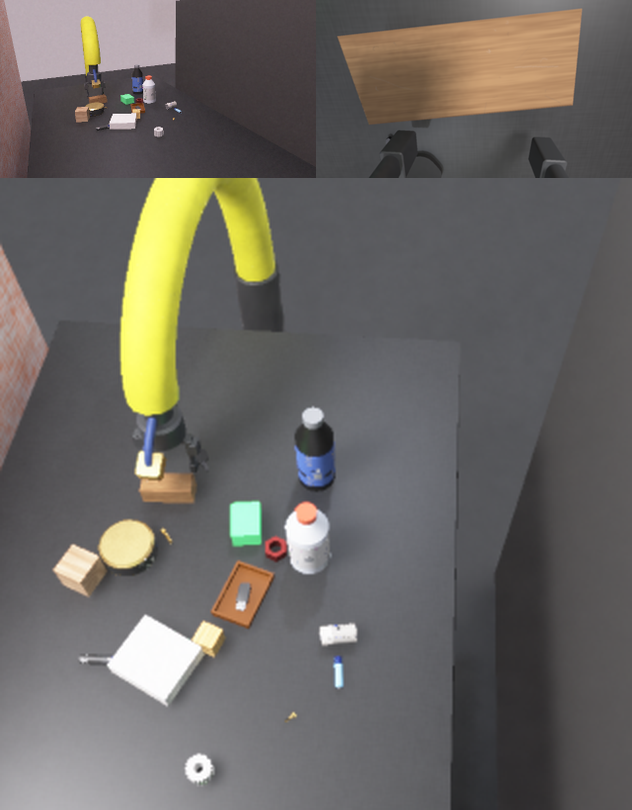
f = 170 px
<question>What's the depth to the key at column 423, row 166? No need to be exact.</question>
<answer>~11cm</answer>
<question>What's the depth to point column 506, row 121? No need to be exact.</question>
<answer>~11cm</answer>
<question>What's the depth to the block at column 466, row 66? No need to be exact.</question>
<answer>~6cm</answer>
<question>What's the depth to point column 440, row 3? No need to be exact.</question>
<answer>~8cm</answer>
